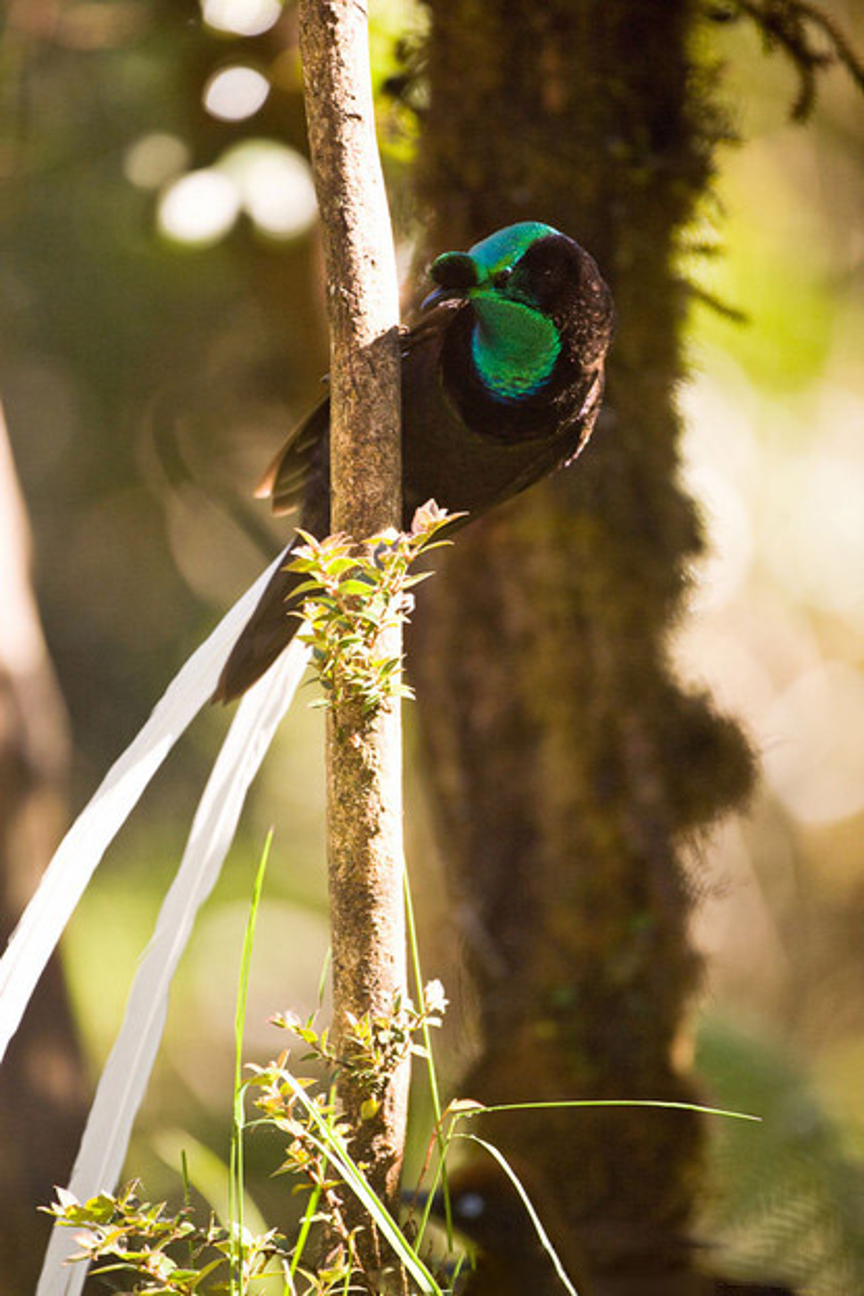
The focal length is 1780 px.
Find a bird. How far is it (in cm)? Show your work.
Pixel: (460, 403)
Edges: (214, 698), (592, 258)
Apparent span = sqrt((592 - 214)^2 + (698 - 258)^2) = 580 px
True span ≈ 27.5 cm
Depth = focal length * true span / apparent span = 1780 * 27.5 / 580 = 84.4 cm
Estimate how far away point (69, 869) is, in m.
0.677
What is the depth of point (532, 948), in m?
1.173
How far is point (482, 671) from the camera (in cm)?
122.6
